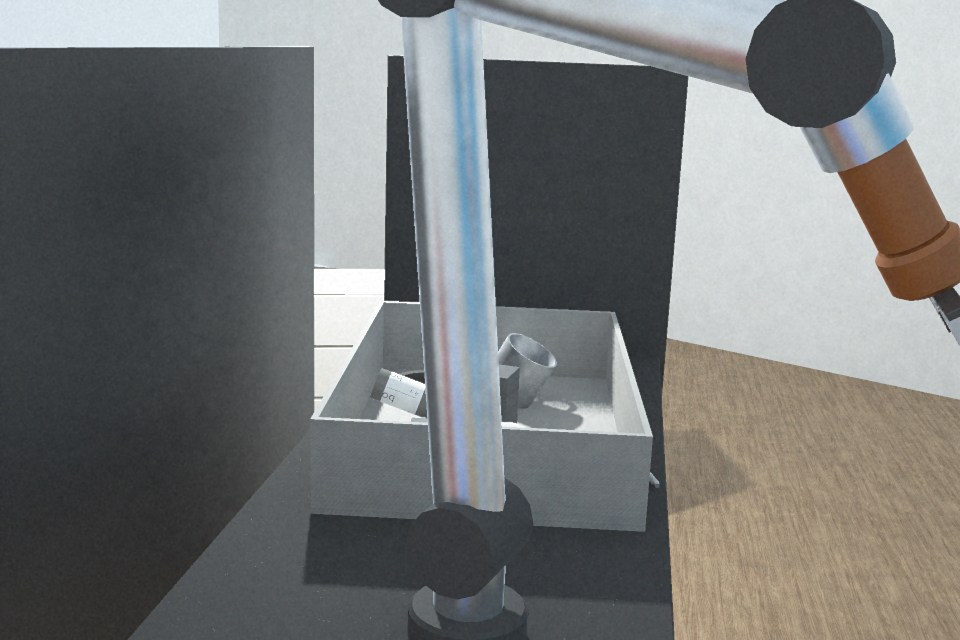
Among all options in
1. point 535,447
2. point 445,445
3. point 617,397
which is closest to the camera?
point 445,445

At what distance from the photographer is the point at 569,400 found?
5.725 feet

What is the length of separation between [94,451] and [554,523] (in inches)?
21.36

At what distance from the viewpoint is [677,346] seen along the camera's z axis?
4.862 metres

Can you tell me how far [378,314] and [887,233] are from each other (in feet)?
3.665

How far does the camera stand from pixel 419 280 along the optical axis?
966 millimetres

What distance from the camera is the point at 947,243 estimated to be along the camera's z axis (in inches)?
29.83

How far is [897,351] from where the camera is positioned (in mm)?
4373

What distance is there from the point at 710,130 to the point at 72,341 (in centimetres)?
387.6

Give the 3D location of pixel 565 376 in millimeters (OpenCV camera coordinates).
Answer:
(147, 97, 1866)

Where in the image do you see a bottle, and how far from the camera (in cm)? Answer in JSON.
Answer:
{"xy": [400, 393], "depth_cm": 146.0}

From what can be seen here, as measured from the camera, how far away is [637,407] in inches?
53.67

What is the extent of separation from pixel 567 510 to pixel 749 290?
11.812 ft

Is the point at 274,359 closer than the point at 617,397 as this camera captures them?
No

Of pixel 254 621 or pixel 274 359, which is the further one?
pixel 274 359

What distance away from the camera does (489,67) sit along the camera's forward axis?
1929 mm

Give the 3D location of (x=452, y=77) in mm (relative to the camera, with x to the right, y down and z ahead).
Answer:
(-23, -201, 903)

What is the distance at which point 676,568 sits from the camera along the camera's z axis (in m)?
2.793
